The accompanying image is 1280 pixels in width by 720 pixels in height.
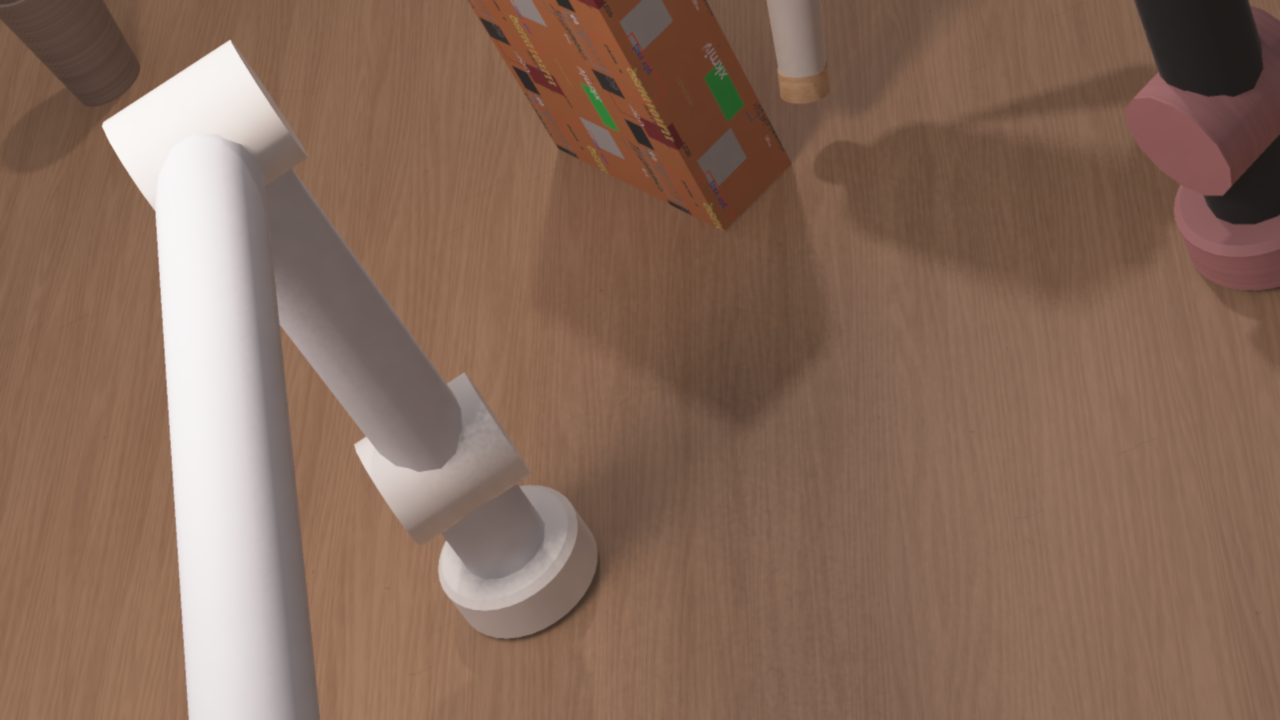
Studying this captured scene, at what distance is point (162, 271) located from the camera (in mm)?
1162

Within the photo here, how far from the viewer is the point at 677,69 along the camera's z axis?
1531mm

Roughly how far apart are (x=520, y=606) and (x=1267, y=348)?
1.371ft

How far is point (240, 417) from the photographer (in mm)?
1088

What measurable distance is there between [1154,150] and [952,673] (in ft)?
0.95

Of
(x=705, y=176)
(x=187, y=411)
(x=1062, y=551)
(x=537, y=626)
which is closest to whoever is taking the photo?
(x=187, y=411)

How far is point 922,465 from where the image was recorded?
1418 mm

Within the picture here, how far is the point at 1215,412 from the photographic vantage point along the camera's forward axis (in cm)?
136.0

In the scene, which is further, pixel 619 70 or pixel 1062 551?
pixel 619 70

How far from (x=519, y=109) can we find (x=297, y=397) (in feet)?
0.83

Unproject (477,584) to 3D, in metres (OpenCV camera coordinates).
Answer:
(-0.089, 0.122, 1.445)

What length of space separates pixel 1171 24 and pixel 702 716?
422 mm

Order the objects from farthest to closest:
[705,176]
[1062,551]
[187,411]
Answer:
1. [705,176]
2. [1062,551]
3. [187,411]

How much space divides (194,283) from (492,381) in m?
0.48

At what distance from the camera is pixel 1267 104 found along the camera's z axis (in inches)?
52.26

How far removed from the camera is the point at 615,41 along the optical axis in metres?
1.50

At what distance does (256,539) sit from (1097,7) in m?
0.75

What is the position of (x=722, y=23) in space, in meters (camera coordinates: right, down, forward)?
(0.054, -0.220, 1.736)

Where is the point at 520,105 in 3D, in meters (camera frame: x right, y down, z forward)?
(-0.080, -0.170, 1.768)

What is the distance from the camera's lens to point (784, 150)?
63.37 inches

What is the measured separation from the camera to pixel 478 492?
1.39 meters

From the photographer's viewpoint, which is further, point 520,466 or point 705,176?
point 705,176

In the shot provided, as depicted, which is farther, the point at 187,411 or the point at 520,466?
the point at 520,466
